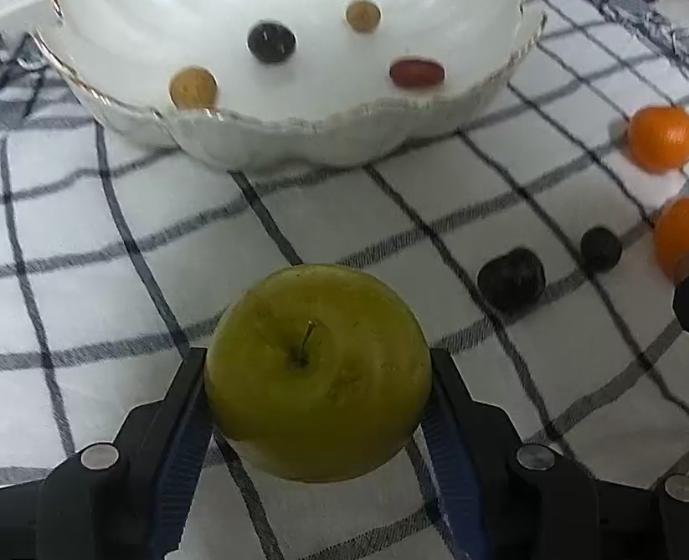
The real-world distance between pixel column 592, row 500 and pixel column 385, row 553 is approximately 112 millimetres.
Taking depth into account, pixel column 178, row 4 and pixel column 672, row 431 are 385 millimetres apart.
From where the picture was taken, pixel column 385, row 553 is about 161 millimetres away.
Straight-line distance, pixel column 165, row 490 to pixel column 317, row 418: 30 millimetres.
In camera coordinates, pixel column 178, row 4 has a depth of 307 millimetres.
